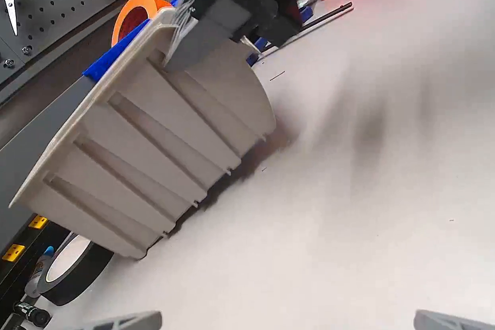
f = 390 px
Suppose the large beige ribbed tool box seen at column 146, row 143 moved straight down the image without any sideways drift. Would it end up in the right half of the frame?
No.
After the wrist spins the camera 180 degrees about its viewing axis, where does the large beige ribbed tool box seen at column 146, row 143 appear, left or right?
Right.
